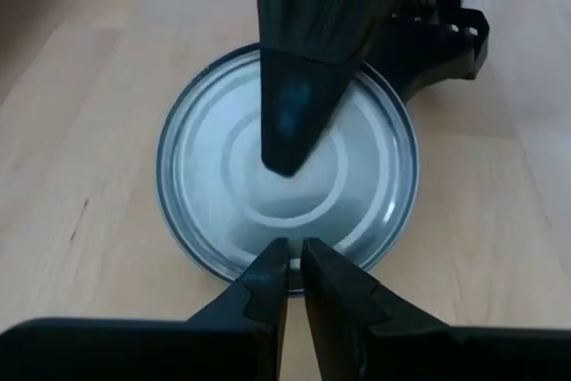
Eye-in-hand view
Question: How much more forward travel do the fingers need to be level with the silver tin at (234, 206)?
A. 1.1 cm
B. 2.2 cm
Answer: A

Question: How big is the sideways gap from the hand to the silver tin at (234, 206), and which way? (in centimetres)
Answer: Left 2.0 cm.

